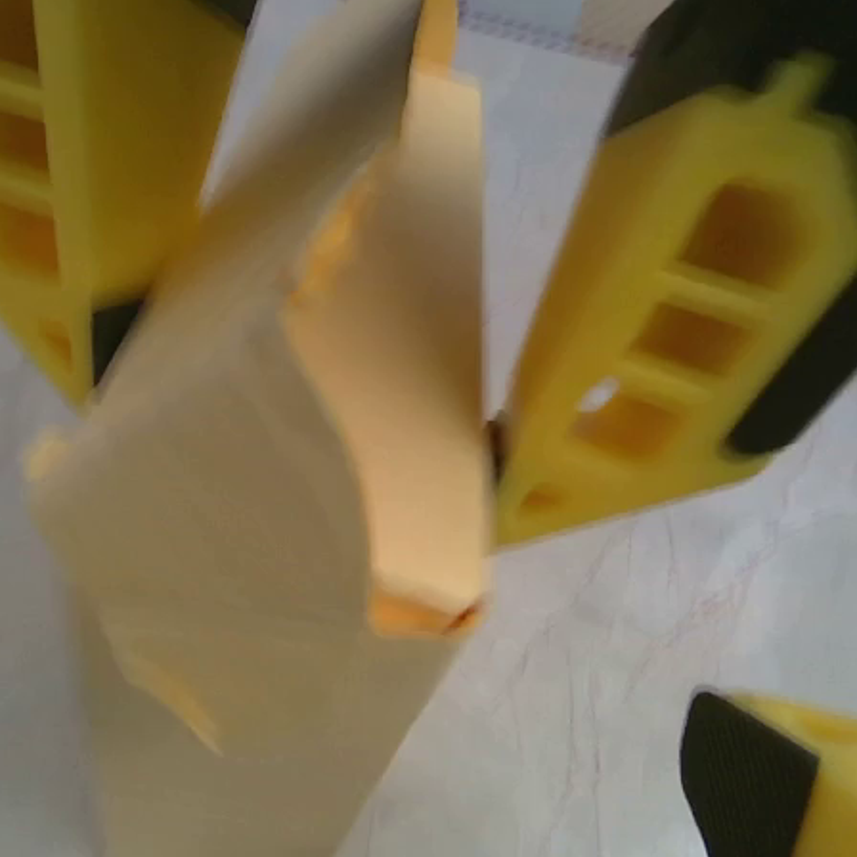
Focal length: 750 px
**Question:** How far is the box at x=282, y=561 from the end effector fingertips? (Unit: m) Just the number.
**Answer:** 0.040

